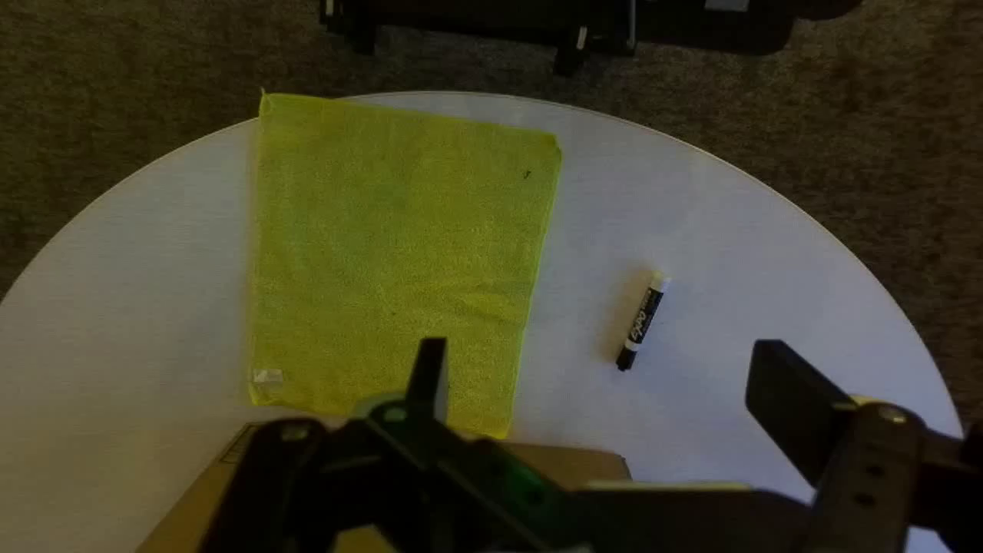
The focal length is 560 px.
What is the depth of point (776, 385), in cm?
14.6
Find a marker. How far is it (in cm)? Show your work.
Pixel: (642, 322)
Edges: (620, 370), (661, 279)
Span in pixels = √((661 − 620)² + (370 − 279)²) = 100 px
Physical span ≈ 11.8 cm
Depth = focal length × physical span ÷ span in pixels = 560 × 11.8 ÷ 100 = 66.1 cm
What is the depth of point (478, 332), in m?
0.659
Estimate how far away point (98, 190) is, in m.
1.342
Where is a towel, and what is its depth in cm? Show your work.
Pixel: (399, 253)
Edges: (252, 245), (533, 286)
Span in pixels = √((533 − 252)² + (286 − 245)²) = 284 px
Physical span ≈ 32.1 cm
Depth = focal length × physical span ÷ span in pixels = 560 × 32.1 ÷ 284 = 63.3 cm
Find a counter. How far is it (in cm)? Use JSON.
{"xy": [123, 261], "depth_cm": 64.9}
